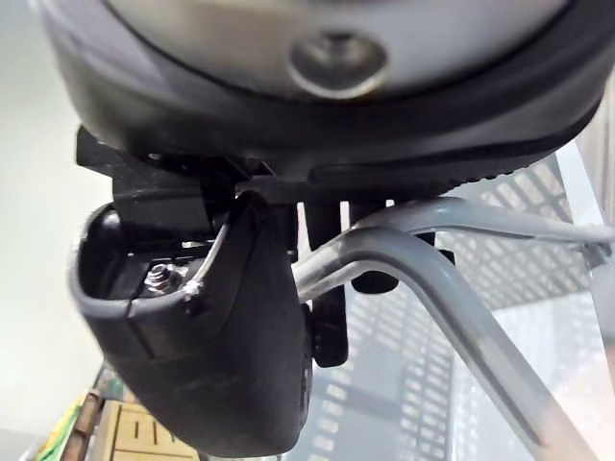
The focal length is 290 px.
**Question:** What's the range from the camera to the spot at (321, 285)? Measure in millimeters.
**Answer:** 98

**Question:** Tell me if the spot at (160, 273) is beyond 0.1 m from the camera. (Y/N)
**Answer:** N

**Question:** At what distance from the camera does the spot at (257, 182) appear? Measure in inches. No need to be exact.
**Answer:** 3

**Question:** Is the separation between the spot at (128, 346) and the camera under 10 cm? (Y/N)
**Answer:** Y

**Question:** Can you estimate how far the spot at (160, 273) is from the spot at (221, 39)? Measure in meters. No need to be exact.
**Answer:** 0.04

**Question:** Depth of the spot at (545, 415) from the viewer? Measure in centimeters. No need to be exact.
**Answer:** 8

